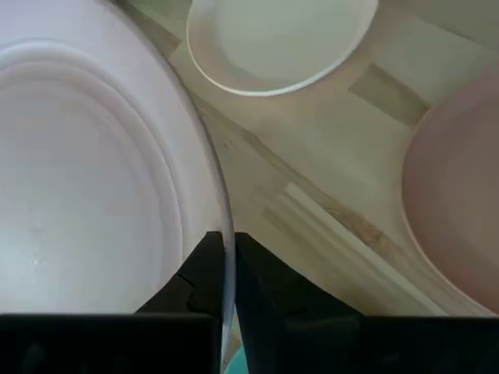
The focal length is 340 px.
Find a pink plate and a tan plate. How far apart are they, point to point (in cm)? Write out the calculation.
Pink plate: pixel (43, 197), depth ≈ 15.0 cm
Tan plate: pixel (474, 197), depth ≈ 24.3 cm
Offset in the image plane ≈ 27.1 cm
Depth offset = 24.3 - 15.0 = 9.3 cm
Total distance = √(offset in the image plane² + depth offset²) = √(27.1² + 9.3²) = 28.7 cm
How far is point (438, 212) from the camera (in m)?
0.251
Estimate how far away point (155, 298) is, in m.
0.064
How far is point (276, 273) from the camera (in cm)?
7.6
